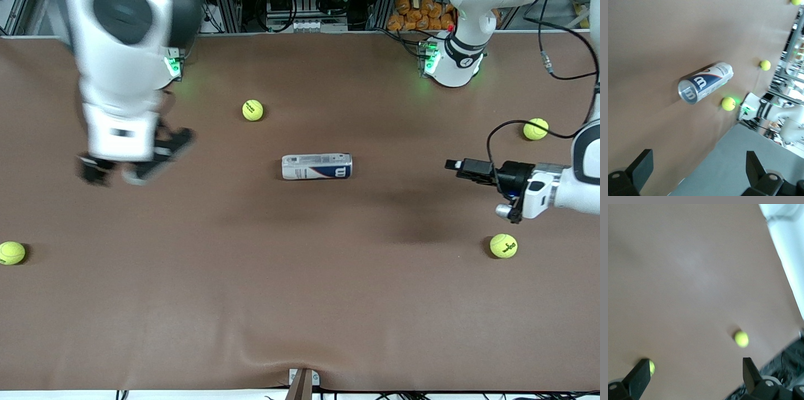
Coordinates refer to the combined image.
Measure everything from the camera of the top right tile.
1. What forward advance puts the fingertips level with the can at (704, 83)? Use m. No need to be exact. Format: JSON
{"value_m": 0.30}
